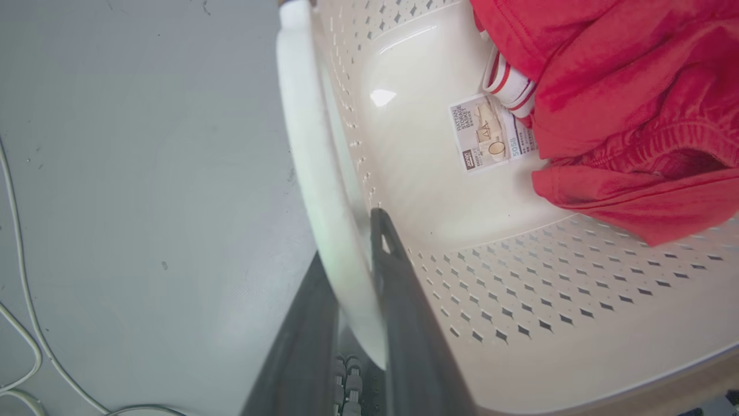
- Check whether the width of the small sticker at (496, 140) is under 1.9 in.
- No
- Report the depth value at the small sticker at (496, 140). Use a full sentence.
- The camera sees the small sticker at (496, 140) at a depth of 10.9 in.
